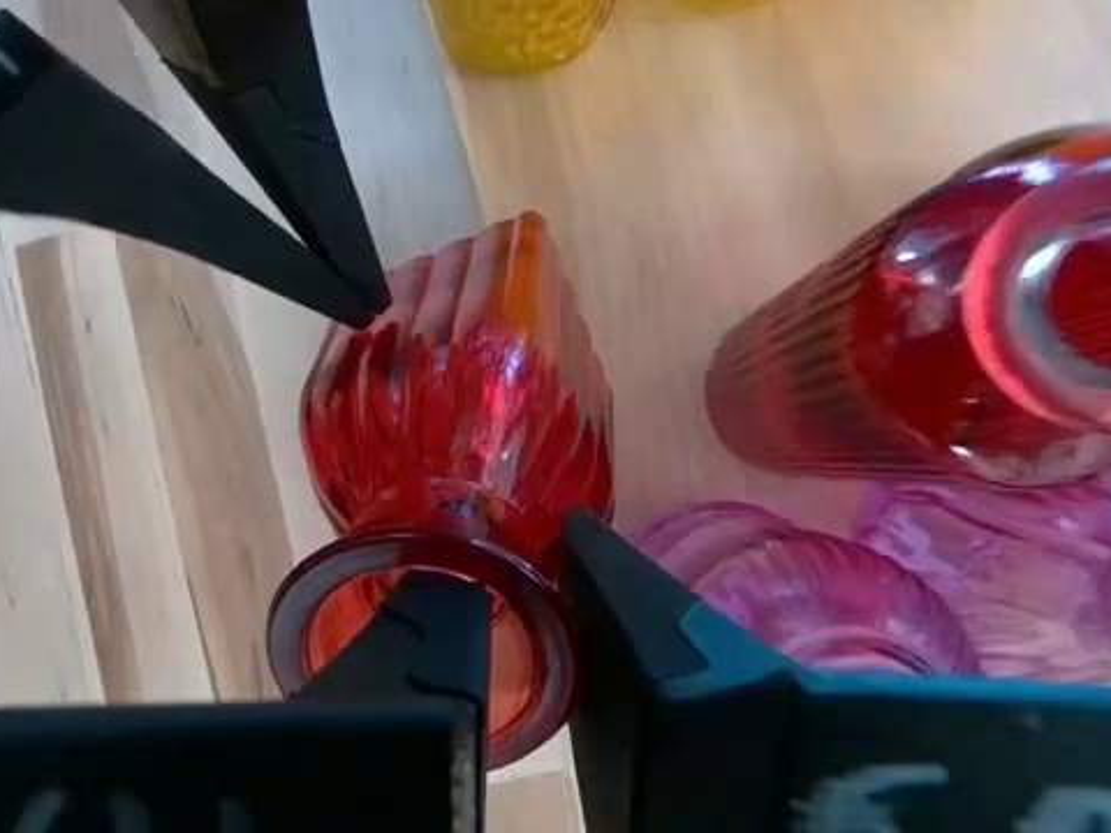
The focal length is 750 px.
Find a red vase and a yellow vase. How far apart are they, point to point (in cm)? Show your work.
Red vase: pixel (459, 394), depth ≈ 11.4 cm
Yellow vase: pixel (505, 35), depth ≈ 21.7 cm
Gap in the image plane ≈ 10.8 cm
Depth gap = 21.7 - 11.4 = 10.3 cm
Straight-line distance = √(gap in the image plane² + depth gap²) = √(10.8² + 10.3²) = 14.9 cm
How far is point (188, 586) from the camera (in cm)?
29.1
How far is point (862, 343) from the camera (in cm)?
12.1
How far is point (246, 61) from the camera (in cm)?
10.1
